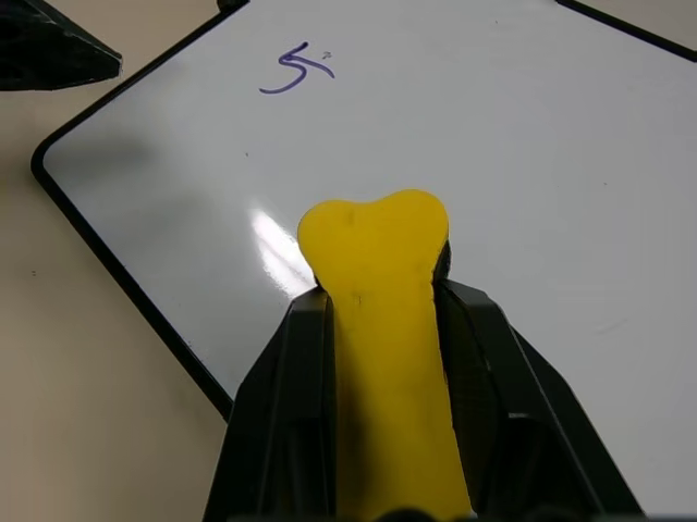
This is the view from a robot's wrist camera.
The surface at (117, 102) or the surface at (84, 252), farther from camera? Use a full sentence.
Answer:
Between the surface at (84, 252) and the surface at (117, 102), the one that lies farther from the camera is the surface at (117, 102).
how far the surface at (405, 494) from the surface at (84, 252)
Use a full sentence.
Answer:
The Euclidean distance from the surface at (405, 494) to the surface at (84, 252) measures 5 inches.
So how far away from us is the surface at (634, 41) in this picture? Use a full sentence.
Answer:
The estimated depth of the surface at (634, 41) from the camera is 6 inches.
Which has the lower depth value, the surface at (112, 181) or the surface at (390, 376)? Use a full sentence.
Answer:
The nearer to the camera, of the surface at (112, 181) and the surface at (390, 376), is the surface at (390, 376).
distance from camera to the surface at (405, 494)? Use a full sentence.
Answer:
Looking through the camera, the surface at (405, 494) is about 3 inches away.
